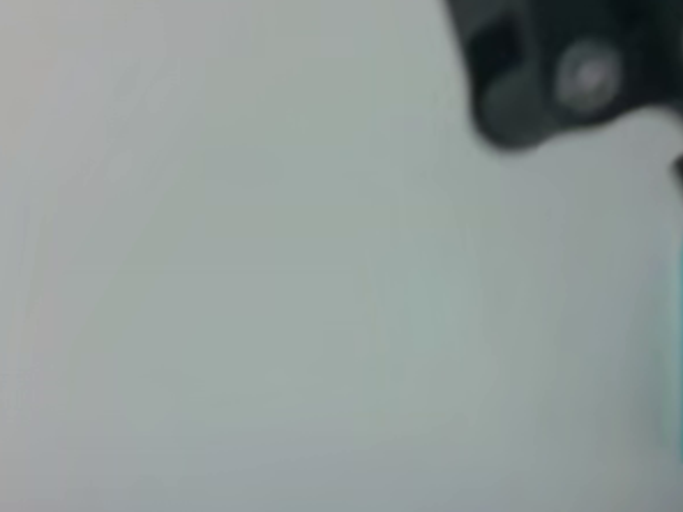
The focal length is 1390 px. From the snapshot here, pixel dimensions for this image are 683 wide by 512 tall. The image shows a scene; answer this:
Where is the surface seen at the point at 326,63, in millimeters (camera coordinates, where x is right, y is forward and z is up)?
(-2, 216, 30)

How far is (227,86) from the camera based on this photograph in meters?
0.217

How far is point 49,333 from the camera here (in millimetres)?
211

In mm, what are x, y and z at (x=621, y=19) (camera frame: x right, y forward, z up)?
(21, 105, 18)

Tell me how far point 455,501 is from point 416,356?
0.072 ft

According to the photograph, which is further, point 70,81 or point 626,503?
point 70,81

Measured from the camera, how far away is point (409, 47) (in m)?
0.215

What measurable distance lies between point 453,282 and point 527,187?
1.8cm

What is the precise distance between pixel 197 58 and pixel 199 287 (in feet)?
0.119

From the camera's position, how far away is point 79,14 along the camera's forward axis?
0.223m

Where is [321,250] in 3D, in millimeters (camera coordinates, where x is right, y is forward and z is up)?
(-3, 209, 1)

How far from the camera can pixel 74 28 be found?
0.222m

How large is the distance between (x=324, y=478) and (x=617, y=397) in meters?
0.044

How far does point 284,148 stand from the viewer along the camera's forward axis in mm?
214

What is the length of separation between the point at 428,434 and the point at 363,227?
33mm

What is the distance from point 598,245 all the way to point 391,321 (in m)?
0.032

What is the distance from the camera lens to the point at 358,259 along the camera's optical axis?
0.683 ft

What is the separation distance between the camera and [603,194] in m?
0.206

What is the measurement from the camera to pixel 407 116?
21.2cm
